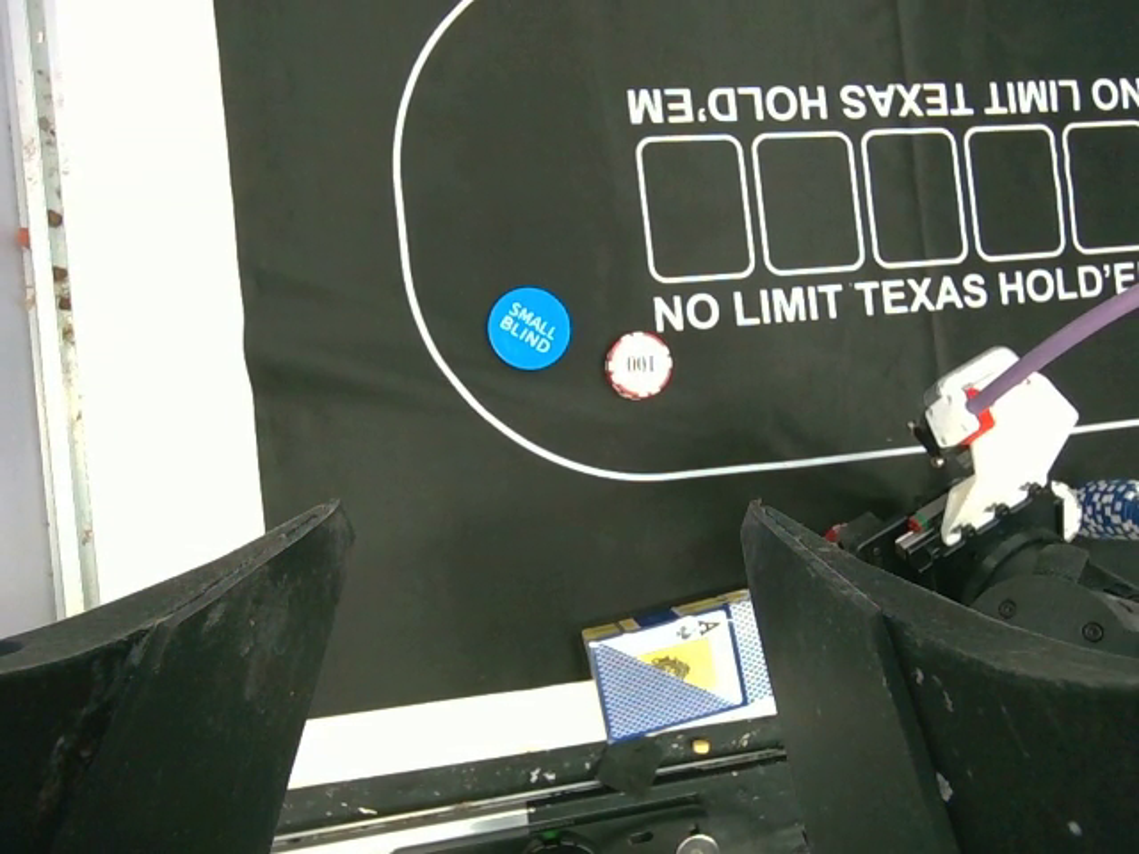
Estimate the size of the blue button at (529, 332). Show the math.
True size ≈ 5.1 cm
Endpoints: (529, 287), (529, 369)
Size in the image = 369 − 287 = 82 px
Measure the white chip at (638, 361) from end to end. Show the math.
True size ≈ 4.1 cm
Endpoints: (638, 333), (638, 399)
Size in the image = 399 − 333 = 66 px
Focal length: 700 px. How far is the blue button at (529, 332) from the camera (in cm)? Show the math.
Depth = focal length × true size ÷ size in the image = 700 × 5.1 ÷ 82 = 43.5 cm
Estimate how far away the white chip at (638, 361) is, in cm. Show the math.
Depth = focal length × true size ÷ size in the image = 700 × 4.1 ÷ 66 = 43.5 cm
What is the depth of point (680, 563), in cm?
44.4
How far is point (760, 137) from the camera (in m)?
0.457
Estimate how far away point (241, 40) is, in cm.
40.7
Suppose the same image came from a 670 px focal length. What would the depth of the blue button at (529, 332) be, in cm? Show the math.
Depth = focal length × true size ÷ size in the image = 670 × 5.1 ÷ 82 = 41.7 cm
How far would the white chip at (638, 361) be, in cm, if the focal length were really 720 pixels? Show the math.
Depth = focal length × true size ÷ size in the image = 720 × 4.1 ÷ 66 = 44.7 cm
